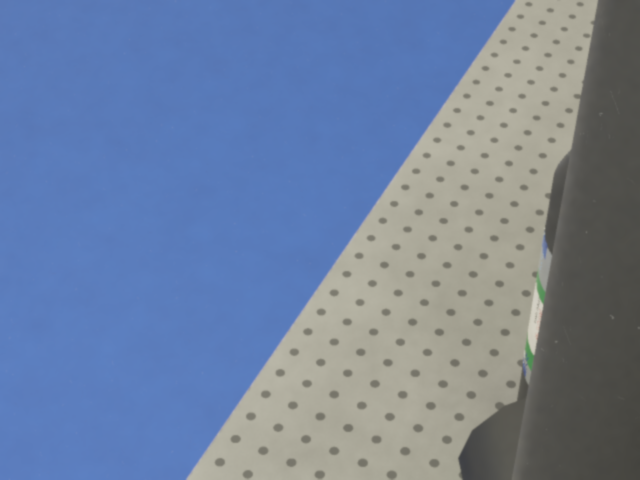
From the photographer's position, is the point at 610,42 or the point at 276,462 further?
the point at 276,462

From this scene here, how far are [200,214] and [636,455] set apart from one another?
1795 mm

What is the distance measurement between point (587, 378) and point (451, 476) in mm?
330

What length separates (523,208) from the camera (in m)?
0.949

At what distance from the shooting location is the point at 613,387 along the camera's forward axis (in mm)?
471

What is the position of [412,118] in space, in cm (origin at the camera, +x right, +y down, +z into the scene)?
(16.5, -21.7, 242.5)

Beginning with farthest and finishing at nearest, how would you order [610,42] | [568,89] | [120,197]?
[120,197]
[568,89]
[610,42]

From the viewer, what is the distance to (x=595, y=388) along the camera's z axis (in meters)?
0.477

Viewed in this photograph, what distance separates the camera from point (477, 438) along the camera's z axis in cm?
61.7

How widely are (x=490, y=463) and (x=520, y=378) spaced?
0.213 metres

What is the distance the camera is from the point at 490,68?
1058 millimetres

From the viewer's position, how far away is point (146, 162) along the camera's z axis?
234.6 centimetres

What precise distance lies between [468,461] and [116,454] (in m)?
1.359

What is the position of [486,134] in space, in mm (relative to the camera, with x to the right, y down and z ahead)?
(123, -78, 1003)

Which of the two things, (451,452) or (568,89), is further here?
(568,89)

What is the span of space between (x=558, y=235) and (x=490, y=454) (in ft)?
0.560

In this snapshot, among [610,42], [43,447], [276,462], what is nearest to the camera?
[610,42]

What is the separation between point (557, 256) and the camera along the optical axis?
470mm

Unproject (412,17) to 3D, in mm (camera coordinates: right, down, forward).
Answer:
(180, -432, 2634)

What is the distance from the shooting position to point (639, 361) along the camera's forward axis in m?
0.456

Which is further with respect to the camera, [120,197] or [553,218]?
[120,197]

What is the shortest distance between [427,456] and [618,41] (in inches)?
17.94

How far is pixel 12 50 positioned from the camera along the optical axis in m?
2.566
